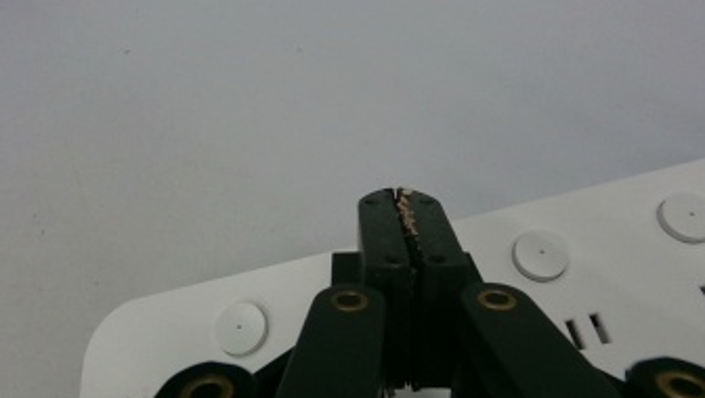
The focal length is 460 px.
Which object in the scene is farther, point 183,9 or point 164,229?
point 183,9

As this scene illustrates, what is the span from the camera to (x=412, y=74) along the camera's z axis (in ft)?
0.665

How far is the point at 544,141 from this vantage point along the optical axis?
0.579 ft

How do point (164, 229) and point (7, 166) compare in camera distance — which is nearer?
point (164, 229)

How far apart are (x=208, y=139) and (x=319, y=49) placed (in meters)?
0.068

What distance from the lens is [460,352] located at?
0.075 m

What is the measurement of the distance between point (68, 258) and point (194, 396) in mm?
151

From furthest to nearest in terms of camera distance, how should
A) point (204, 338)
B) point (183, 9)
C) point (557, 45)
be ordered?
1. point (183, 9)
2. point (557, 45)
3. point (204, 338)

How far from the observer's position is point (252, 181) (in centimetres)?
18.5

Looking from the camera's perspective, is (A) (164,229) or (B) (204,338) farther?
(A) (164,229)

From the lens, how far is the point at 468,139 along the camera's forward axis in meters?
0.181

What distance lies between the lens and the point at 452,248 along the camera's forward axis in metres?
0.081

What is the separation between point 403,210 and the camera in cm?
9.6

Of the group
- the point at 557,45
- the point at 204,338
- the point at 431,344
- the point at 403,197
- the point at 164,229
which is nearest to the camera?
the point at 431,344

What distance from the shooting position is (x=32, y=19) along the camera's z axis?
0.262 meters

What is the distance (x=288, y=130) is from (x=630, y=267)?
0.443ft

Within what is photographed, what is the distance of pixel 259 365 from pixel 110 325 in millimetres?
46

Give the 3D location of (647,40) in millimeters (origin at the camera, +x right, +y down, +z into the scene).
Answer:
(128, -69, 196)

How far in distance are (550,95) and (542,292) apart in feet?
0.333

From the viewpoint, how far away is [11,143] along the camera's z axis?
0.702ft

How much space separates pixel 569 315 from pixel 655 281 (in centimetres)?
2.4

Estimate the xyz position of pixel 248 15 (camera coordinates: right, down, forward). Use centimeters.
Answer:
(-5.4, -9.5, 23.8)

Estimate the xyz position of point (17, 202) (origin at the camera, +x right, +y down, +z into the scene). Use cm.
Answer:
(-14.2, 0.1, 19.5)
